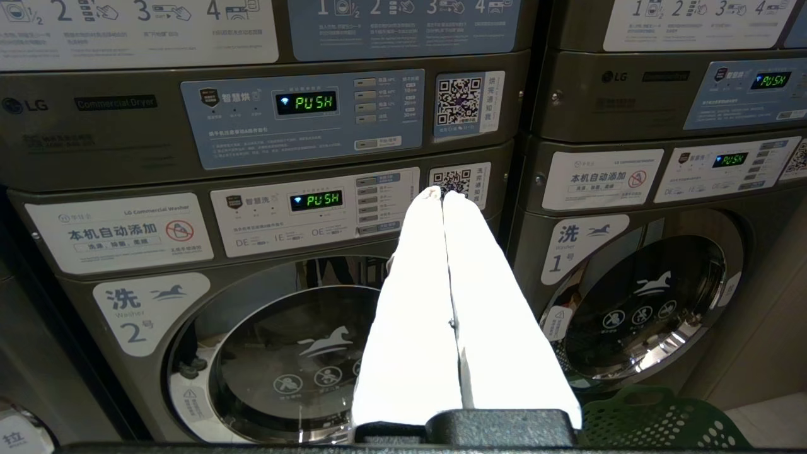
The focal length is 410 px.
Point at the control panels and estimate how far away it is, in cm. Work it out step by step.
Position in the image: (302, 120)
Endpoints: (191, 126), (422, 113)
Apparent size = √((422 - 191)² + (126 - 113)²) = 231 px
True size ≈ 27.9 cm
Distance from the camera = focal length × true size / apparent size = 410 × 27.9 / 231 = 49.5 cm
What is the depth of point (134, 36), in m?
0.407
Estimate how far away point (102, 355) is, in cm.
69.0
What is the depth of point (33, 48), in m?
0.392
